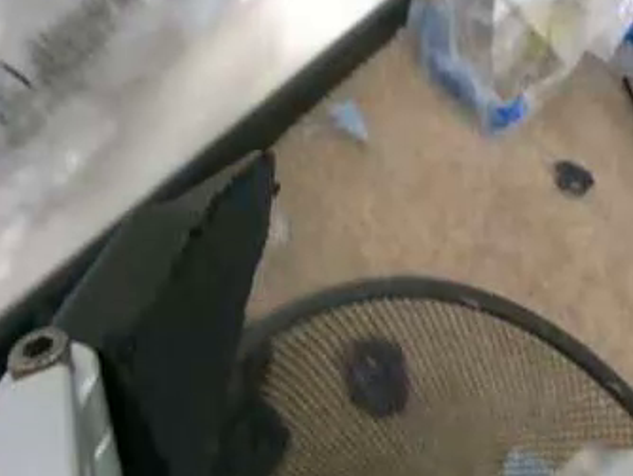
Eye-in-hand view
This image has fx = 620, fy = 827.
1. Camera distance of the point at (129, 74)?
About 0.331 m from the camera.
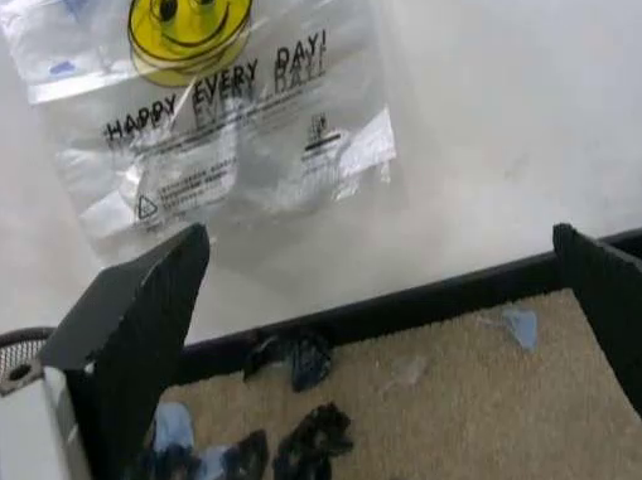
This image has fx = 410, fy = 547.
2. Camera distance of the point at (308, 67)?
About 0.394 m from the camera.
